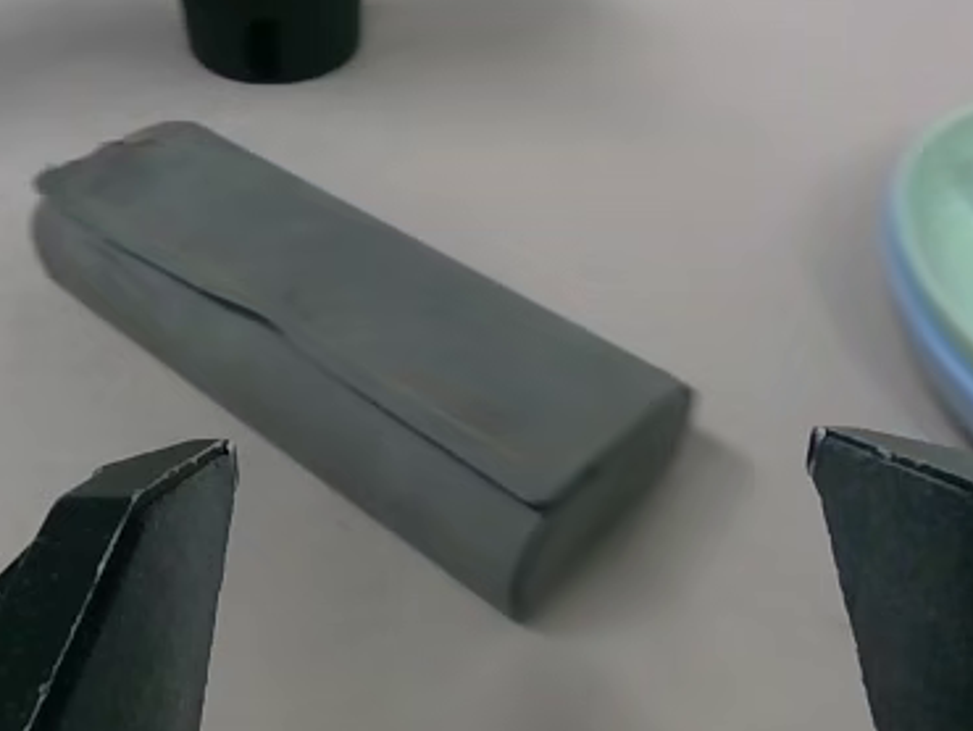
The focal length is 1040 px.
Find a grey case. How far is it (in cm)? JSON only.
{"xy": [474, 416], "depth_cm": 18.4}
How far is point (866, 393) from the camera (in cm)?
22.9
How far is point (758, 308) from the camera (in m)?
0.249
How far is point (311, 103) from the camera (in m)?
0.319
